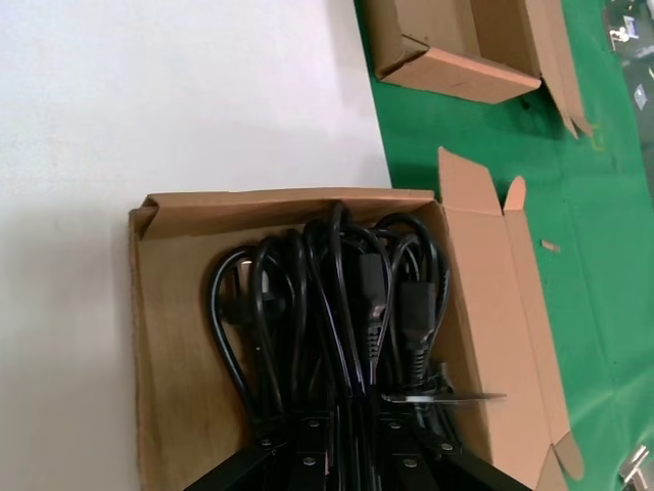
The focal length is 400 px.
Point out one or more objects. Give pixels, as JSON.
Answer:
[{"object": "cords", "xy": [337, 308]}]

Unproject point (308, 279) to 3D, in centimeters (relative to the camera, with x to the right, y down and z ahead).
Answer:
(-1.1, 1.6, 20.6)

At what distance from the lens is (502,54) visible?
42.8 cm

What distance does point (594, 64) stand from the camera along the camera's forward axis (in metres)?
0.608

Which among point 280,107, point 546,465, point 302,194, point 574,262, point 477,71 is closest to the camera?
point 302,194

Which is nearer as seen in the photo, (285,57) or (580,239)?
(285,57)

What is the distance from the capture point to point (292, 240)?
0.212 metres

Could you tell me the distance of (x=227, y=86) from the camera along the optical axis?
0.253 m

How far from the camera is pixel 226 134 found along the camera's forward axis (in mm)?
248

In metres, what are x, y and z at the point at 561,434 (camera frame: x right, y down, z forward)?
(0.236, 0.189, 0.402)

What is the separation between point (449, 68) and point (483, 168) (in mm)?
102

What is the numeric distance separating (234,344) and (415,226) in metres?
0.127

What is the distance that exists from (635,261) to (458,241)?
470 mm

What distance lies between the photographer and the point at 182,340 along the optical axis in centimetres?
21.2

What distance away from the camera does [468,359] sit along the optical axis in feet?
0.857

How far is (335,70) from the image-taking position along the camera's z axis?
30.8 cm

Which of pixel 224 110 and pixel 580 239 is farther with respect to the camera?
pixel 580 239

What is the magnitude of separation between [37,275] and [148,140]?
0.291 feet
